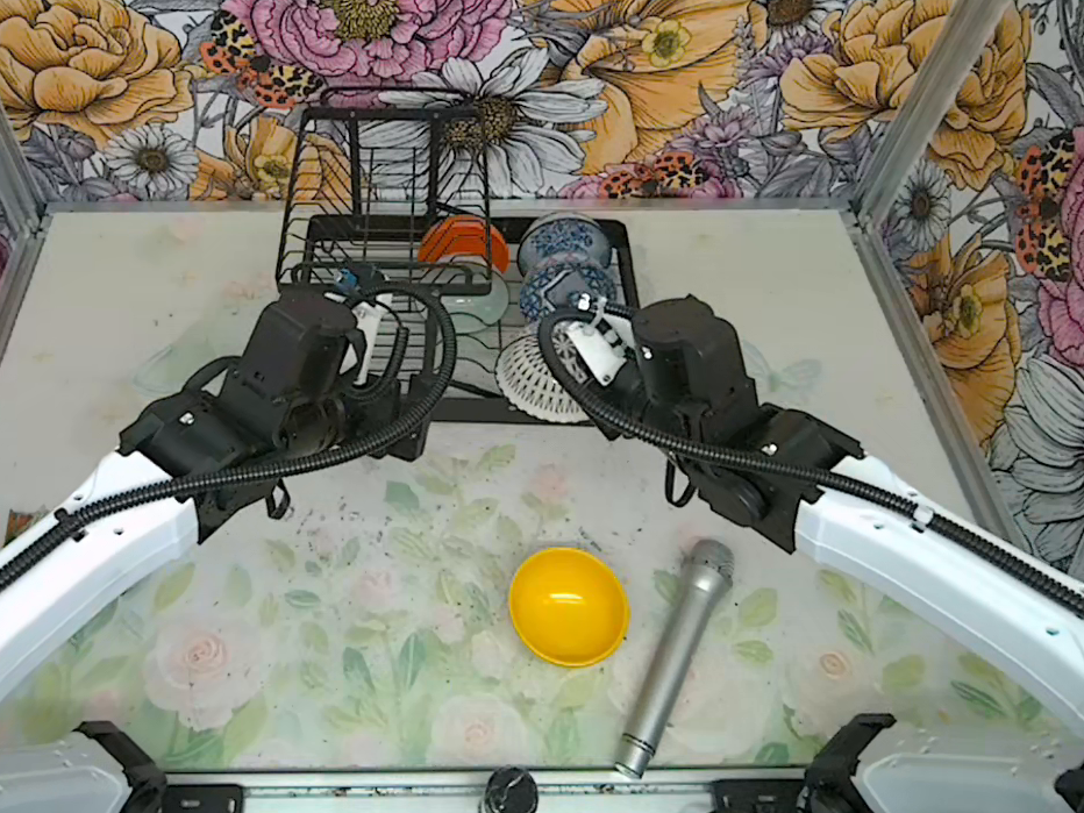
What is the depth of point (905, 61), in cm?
110.5
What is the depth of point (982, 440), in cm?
104.9
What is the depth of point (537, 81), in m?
1.121
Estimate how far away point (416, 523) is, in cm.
94.0
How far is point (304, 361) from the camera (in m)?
0.582
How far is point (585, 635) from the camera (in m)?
0.863
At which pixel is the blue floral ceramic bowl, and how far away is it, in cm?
(561, 234), 113.2 cm
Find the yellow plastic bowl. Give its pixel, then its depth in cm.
(567, 607), 85.6 cm
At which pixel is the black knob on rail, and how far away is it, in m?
(511, 794), 0.685 m
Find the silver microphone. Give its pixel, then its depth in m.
(708, 568), 0.865 m
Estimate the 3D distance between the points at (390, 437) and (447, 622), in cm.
28.5
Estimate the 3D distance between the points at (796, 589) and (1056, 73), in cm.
60.3
